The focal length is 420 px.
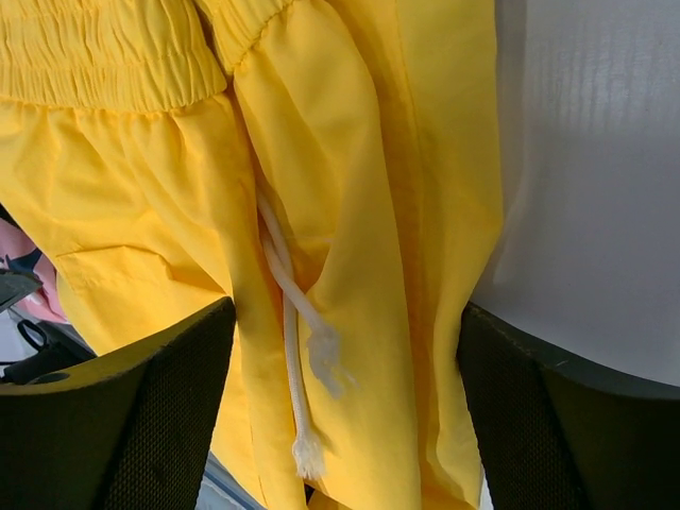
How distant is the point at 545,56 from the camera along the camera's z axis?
0.11m

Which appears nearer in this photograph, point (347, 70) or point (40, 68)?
point (347, 70)

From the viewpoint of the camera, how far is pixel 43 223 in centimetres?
24.0

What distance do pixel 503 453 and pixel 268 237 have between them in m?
0.11

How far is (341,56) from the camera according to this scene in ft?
0.39

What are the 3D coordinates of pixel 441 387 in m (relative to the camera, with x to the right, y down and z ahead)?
(0.040, 0.052, 0.147)

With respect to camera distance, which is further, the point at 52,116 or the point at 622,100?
the point at 52,116

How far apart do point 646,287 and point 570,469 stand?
0.237 ft

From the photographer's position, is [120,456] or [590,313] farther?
[590,313]

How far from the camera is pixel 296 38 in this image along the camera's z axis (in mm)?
120

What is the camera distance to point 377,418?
150 millimetres

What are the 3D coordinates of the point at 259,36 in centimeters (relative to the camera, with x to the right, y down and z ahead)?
(-2.1, -6.2, 12.5)

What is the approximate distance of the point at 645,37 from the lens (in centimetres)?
10.1

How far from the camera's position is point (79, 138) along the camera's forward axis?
19.2cm

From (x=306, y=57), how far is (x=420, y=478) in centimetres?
16.5

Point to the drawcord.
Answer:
(287,301)

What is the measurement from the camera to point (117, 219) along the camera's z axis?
8.80 inches

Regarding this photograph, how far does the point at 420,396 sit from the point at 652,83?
0.407 feet
